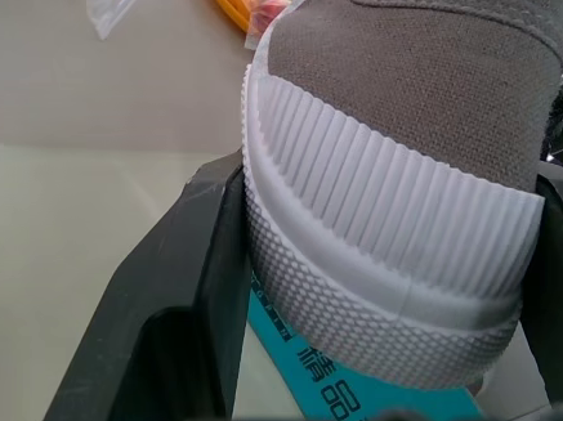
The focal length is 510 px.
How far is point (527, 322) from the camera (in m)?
0.078
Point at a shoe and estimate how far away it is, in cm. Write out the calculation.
Position in the image: (425, 79)
Endpoints: (247, 72), (547, 120)
Size in pixels = √((547 - 247)² + (120 - 72)²) = 304 px
Physical size ≈ 4.7 cm
Depth = focal length · physical size / size in pixels = 510 · 4.7 / 304 = 7.9 cm
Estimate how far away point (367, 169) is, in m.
0.069
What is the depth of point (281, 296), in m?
0.076
